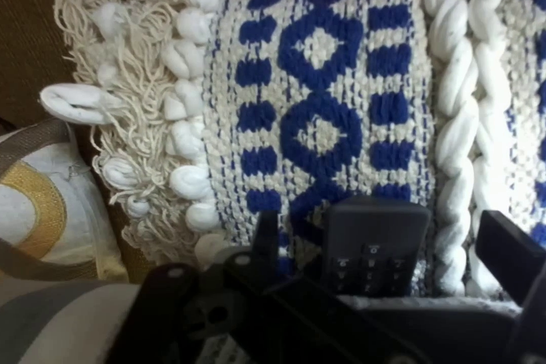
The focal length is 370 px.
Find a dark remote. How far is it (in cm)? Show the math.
Location: (376, 226)
Edges: (323, 242), (418, 250)
Apparent size = sqrt((418 - 323)**2 + (250 - 242)**2) = 95 px
Actual size ~ 4.3 cm
Depth = focal length * actual size / apparent size = 370 * 4.3 / 95 = 16.7 cm
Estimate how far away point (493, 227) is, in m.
0.15
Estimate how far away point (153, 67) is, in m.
0.18
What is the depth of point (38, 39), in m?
0.29
